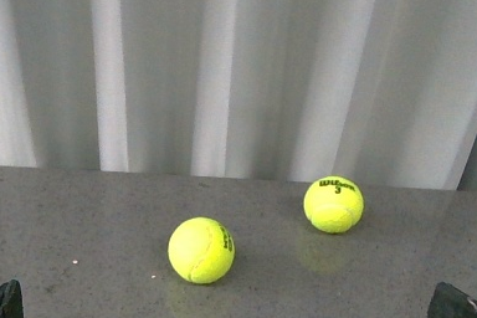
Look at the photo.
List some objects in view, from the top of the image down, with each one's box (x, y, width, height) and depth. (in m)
- yellow tennis ball: [303, 175, 61, 59]; 0.569 m
- yellow tennis ball: [168, 217, 67, 66]; 0.475 m

